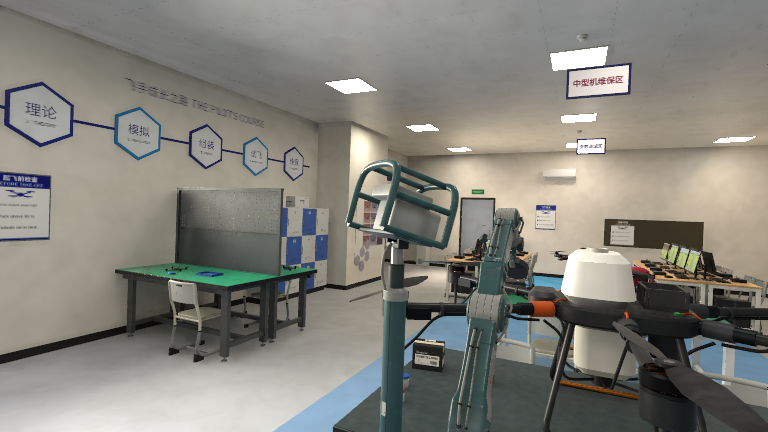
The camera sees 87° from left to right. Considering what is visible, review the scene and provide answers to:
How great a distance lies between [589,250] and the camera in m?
1.695

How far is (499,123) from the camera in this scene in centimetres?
781.7

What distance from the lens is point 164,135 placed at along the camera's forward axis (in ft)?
17.325

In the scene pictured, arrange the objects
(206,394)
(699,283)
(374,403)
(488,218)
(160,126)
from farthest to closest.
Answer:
(488,218), (699,283), (160,126), (206,394), (374,403)

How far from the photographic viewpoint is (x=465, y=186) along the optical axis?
11.881 metres

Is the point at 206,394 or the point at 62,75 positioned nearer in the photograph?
the point at 206,394

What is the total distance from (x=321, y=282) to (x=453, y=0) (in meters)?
5.732

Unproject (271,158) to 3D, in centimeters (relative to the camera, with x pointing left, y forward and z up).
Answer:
(198.1, 711.9, 101.3)

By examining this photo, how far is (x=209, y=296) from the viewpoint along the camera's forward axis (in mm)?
6022

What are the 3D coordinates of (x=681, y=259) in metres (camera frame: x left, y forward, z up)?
(-4.903, 6.661, -0.717)

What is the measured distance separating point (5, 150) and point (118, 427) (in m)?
2.895

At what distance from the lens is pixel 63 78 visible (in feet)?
13.892

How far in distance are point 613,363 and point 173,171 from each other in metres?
5.471

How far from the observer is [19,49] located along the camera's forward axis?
3.897 metres

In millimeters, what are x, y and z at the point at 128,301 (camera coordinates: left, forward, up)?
(3011, 4763, -1007)

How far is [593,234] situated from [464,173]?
378.9 cm

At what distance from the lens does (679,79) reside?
16.640ft

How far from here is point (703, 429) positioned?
133.6 cm

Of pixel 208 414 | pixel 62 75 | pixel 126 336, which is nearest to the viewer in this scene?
pixel 208 414

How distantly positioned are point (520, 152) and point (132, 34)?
9.465m

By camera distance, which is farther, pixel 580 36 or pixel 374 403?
pixel 580 36

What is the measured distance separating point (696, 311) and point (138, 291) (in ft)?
18.156

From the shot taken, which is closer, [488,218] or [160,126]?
[160,126]
